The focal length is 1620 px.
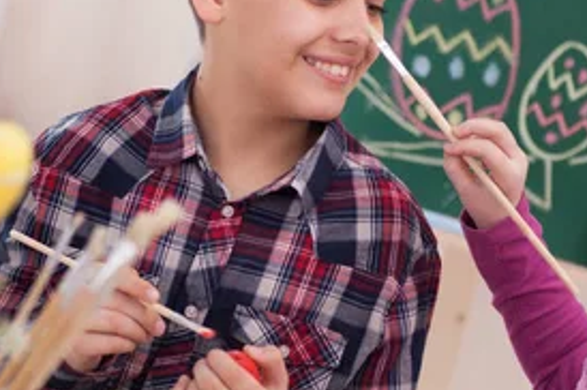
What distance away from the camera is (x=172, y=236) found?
1.73 m

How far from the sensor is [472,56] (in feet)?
8.55

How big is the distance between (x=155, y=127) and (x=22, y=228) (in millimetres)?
185

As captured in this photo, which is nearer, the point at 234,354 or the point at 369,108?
the point at 234,354

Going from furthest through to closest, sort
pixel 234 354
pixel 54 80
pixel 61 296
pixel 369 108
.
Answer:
1. pixel 54 80
2. pixel 369 108
3. pixel 234 354
4. pixel 61 296

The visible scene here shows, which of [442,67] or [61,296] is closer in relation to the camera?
[61,296]

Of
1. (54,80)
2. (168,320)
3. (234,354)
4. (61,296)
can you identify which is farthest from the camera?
(54,80)

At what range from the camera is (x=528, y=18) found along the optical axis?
2.62m

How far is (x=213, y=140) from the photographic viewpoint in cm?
181

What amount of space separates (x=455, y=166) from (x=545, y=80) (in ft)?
3.20

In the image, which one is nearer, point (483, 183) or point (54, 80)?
point (483, 183)

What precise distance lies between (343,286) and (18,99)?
8.30 feet

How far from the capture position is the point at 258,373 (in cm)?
142

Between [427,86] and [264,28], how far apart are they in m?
0.90

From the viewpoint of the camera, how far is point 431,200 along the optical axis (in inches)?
102

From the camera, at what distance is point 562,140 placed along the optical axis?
2614mm

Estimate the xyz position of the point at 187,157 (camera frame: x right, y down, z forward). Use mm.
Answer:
(-114, -40, 1750)

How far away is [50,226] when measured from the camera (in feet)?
5.71

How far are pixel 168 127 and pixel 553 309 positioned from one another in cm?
46

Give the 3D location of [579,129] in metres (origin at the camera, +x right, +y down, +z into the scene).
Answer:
(0.46, -0.11, 2.62)

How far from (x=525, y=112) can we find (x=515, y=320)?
921 mm

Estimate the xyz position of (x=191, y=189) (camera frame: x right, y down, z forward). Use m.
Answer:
(-0.11, -0.01, 1.75)

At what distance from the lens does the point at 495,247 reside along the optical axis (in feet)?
5.61
